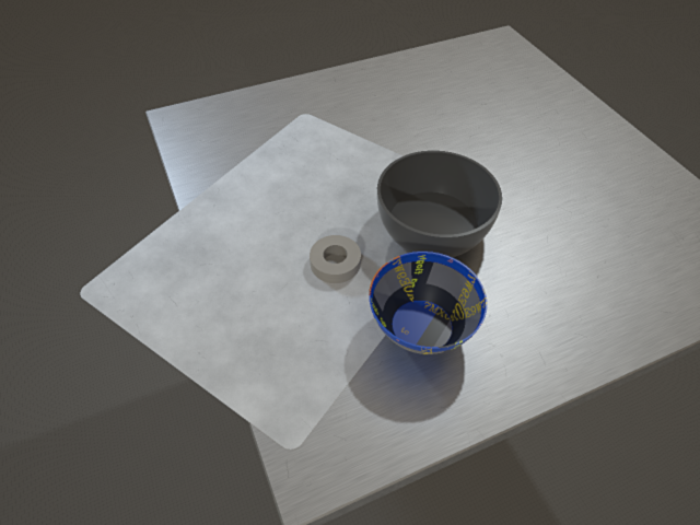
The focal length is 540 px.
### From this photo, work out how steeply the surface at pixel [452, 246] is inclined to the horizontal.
Approx. 81 degrees.

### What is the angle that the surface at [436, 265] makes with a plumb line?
Approx. 19 degrees.

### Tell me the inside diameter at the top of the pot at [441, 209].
Approx. 6 inches.

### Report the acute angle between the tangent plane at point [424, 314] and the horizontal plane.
Approx. 0 degrees.

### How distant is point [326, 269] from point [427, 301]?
Approx. 5 inches.

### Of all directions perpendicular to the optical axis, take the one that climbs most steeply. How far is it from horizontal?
Approx. 39 degrees.

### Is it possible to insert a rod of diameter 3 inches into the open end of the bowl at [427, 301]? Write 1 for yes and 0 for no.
1

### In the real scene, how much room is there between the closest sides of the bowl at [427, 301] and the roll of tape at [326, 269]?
Approx. 2 inches.

